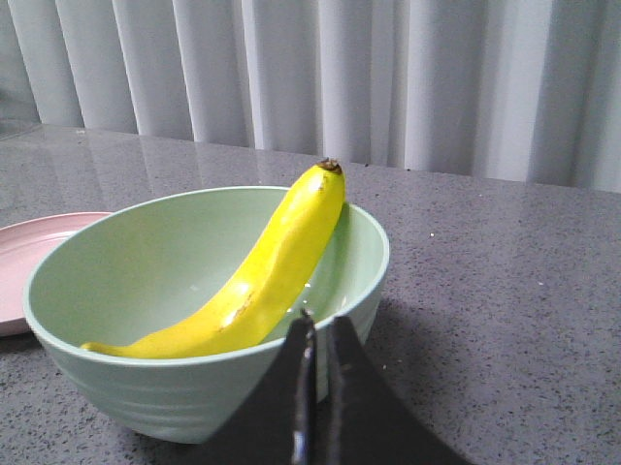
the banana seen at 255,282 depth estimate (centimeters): 29.4
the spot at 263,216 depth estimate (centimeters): 35.1
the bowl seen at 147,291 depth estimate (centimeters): 33.2
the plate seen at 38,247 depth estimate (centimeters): 47.8
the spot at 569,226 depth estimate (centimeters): 48.6
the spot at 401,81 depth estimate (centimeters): 65.0
